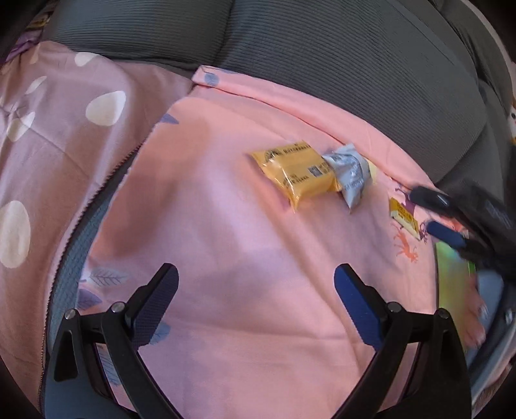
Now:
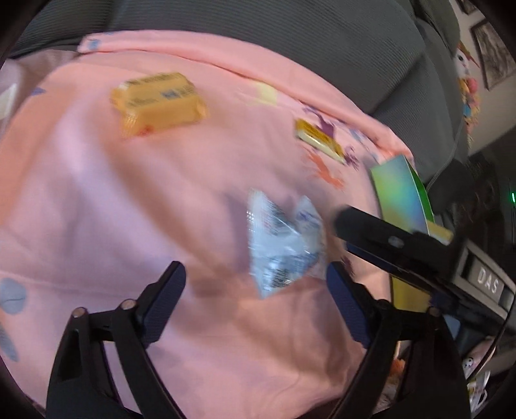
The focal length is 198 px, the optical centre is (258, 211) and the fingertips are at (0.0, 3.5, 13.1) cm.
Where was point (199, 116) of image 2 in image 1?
[329, 191]
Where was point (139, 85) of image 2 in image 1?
[282, 155]
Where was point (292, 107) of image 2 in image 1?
[387, 186]
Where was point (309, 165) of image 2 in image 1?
[398, 243]
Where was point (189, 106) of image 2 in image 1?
[328, 183]
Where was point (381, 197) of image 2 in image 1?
[440, 267]
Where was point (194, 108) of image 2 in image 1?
[330, 185]
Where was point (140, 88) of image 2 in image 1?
[287, 160]
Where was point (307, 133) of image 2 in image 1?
[398, 213]
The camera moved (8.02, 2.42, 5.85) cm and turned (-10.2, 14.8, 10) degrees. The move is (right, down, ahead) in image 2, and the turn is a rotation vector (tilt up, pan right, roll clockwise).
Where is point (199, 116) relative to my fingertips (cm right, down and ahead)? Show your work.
In image 1: (329, 191)
Lens distortion: too large to triangulate
Depth ≈ 16.5 cm
Right of the camera ≈ -5.6 cm
Down from the camera ≈ -9.0 cm
Offset = (right, down, depth) − fingertips = (-5.6, -9.0, 16.5) − (0.0, 3.5, 13.1) = (-5.6, -12.5, 3.4) cm
If I closed now, would that point be between the fingertips? no
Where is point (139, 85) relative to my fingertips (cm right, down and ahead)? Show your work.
In image 1: (282, 155)
Lens distortion: too large to triangulate
Depth ≈ 13.0 cm
Right of the camera ≈ -11.0 cm
Down from the camera ≈ -11.7 cm
Offset = (right, down, depth) − fingertips = (-11.0, -11.7, 13.0) − (0.0, 3.5, 13.1) = (-11.0, -15.2, -0.1) cm
If I closed now, would that point be between the fingertips? no
